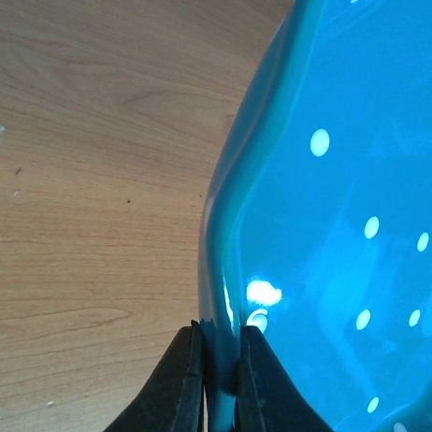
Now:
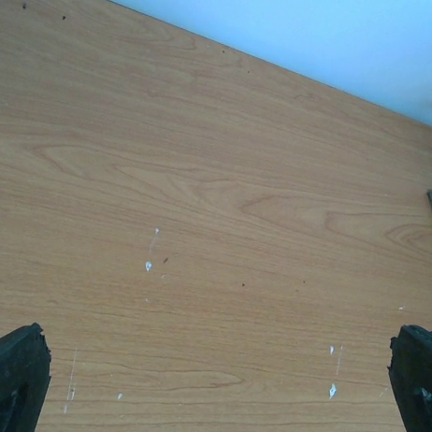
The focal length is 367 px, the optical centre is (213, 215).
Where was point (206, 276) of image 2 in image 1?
[78, 191]
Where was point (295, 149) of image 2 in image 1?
[192, 32]
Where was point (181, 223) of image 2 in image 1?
[40, 120]
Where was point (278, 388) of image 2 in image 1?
[171, 316]
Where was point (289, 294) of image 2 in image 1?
[184, 210]
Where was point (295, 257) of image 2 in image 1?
[190, 167]
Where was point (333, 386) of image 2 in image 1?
hidden
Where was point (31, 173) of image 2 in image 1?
out of view
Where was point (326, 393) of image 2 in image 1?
hidden
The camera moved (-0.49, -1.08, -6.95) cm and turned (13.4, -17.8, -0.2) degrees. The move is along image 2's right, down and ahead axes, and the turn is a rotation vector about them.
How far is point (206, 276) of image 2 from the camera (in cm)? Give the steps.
In image 1: (78, 191)
Lens distortion: small
Corrected for the turn = (78, 191) rotated by (-13.4, 17.8, 0.2) degrees = (197, 277)
Parallax in x = 197 - 206 = -9 px, too small to triangulate
Depth by eye ≈ 34.7 cm
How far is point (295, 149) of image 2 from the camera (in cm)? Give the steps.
In image 1: (192, 32)
Lens distortion: small
Corrected for the turn = (192, 32) rotated by (-13.4, 17.8, 0.2) degrees = (306, 126)
Parallax in y = 126 - 149 = -23 px
Pixels from centre = 126 - 215 = -89 px
Depth = (focal length * move down - pixels from centre * move ahead) / parallax = (367 * (-1.08) - (-89) * (-6.95)) / (-23) = (-396.36 - 618.55) / (-23) = -1014.91 / (-23) = 44.1 cm
